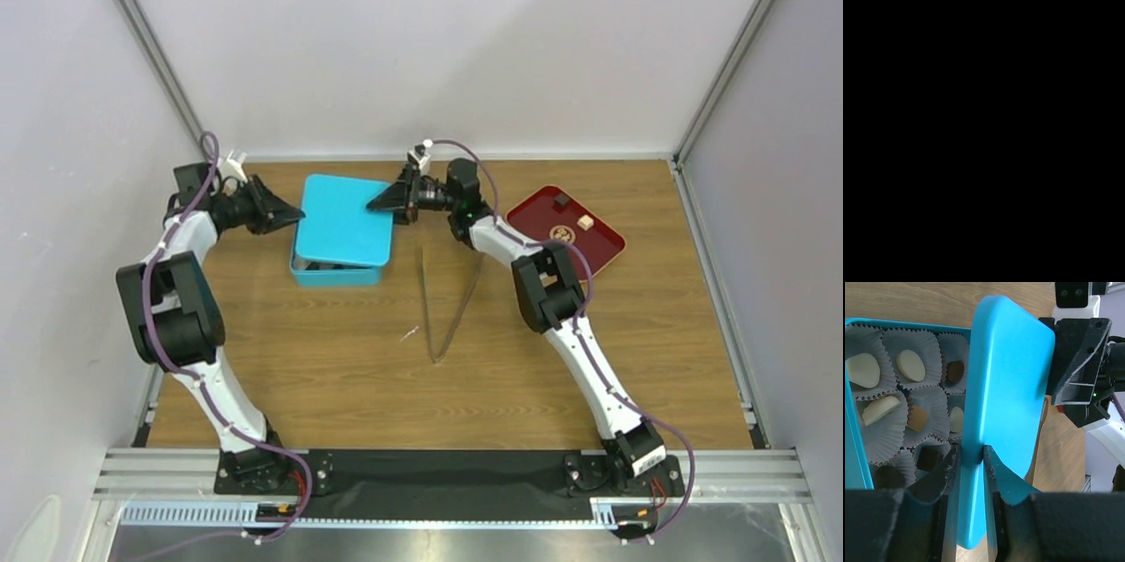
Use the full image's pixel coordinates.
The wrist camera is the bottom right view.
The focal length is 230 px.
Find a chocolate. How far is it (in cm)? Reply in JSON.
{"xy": [862, 369], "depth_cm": 20.3}
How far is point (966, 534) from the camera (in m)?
0.159
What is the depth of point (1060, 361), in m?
0.266
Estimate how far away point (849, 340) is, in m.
0.200
